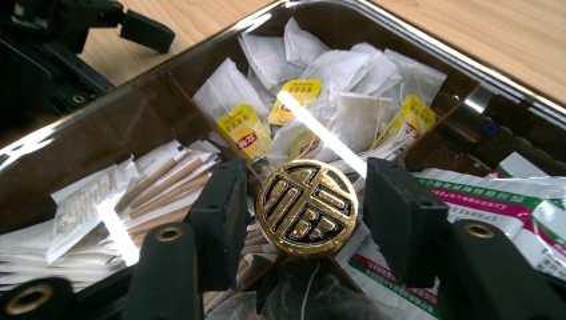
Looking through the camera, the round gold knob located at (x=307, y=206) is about 9.4 centimetres away.
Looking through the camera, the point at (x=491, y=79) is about 14.7 centimetres away.
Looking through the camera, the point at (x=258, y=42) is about 18.8 centimetres away.
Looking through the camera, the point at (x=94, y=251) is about 12.9 centimetres away.
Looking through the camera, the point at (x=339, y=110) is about 15.1 centimetres away.
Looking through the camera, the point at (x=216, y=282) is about 7.3 centimetres away.
